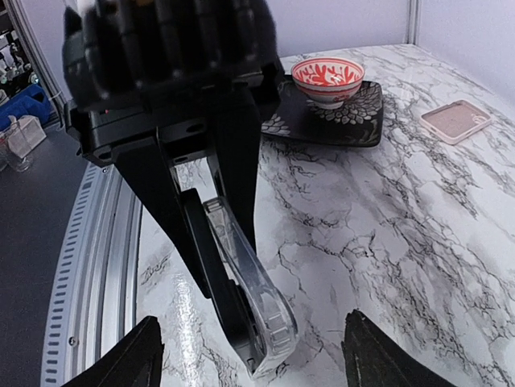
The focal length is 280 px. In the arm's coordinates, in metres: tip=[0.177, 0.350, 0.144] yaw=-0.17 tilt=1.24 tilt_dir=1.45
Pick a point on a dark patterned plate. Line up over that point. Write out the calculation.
Dark patterned plate: at (351, 125)
Going straight down, the gripper lands at: (254, 332)
Error right in the picture: about 0.132 m
Error up in the picture: about 0.304 m
Picture right, in the arm's axes = (cos(yaw), sin(yaw)) = (cos(-0.17), sin(-0.17)) = (0.986, -0.169)
Picture up, in the arm's axes = (-sin(yaw), cos(yaw)) = (0.169, 0.986)
Move = error right * picture right + error up * picture up = 0.132 * (0.986, -0.169) + 0.304 * (0.169, 0.986) = (0.182, 0.277) m
Goal = tip + move = (0.177, 0.350) + (0.182, 0.277) = (0.359, 0.627) m
Length of the move = sqrt(0.182^2 + 0.277^2) = 0.331 m
Lined up before the move (within 0.02 m)? 0.331 >= 0.02, so no
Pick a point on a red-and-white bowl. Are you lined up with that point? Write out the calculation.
Red-and-white bowl: at (336, 72)
Going straight down, the gripper lands at: (254, 332)
Error right in the picture: about 0.139 m
Error up in the picture: about 0.416 m
Picture right, in the arm's axes = (cos(yaw), sin(yaw)) = (cos(-0.17), sin(-0.17)) = (0.986, -0.169)
Picture up, in the arm's axes = (-sin(yaw), cos(yaw)) = (0.169, 0.986)
Move = error right * picture right + error up * picture up = 0.139 * (0.986, -0.169) + 0.416 * (0.169, 0.986) = (0.207, 0.387) m
Goal = tip + move = (0.177, 0.350) + (0.207, 0.387) = (0.384, 0.737) m
Length of the move = sqrt(0.207^2 + 0.387^2) = 0.439 m
Lined up (within 0.02 m)? 0.439 >= 0.02, so no
